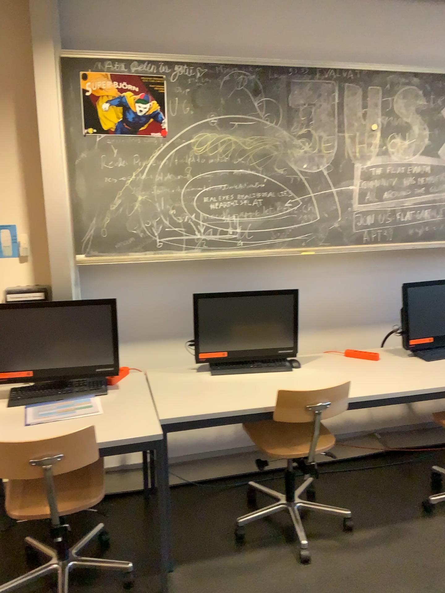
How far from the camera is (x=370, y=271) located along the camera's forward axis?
3.24m

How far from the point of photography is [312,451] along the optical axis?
7.83 ft

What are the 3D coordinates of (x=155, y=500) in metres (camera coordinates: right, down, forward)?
(-0.28, 0.89, 2.08)

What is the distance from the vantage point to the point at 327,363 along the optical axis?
9.06 ft

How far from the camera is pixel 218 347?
2684mm

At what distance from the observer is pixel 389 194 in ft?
9.59

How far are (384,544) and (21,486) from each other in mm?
1688

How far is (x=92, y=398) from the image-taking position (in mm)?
2316

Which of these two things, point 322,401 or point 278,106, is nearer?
point 322,401

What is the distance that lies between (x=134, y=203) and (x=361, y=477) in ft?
6.71

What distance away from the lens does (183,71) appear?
2.55 meters

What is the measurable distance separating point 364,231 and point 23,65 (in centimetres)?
209

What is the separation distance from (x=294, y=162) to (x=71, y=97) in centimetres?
122

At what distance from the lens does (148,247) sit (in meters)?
2.63

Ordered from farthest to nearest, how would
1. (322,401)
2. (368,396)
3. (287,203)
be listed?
(287,203) > (368,396) > (322,401)

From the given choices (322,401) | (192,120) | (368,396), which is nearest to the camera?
(322,401)

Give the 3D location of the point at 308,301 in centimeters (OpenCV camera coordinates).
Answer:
(56, 7, 318)

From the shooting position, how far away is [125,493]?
2.81 m

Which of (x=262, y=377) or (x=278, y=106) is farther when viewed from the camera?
(x=278, y=106)

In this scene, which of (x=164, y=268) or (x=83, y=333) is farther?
(x=164, y=268)

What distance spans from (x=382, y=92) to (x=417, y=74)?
263 mm

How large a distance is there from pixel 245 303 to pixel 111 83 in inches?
51.7

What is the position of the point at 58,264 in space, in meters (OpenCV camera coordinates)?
(-0.84, -0.13, 2.53)
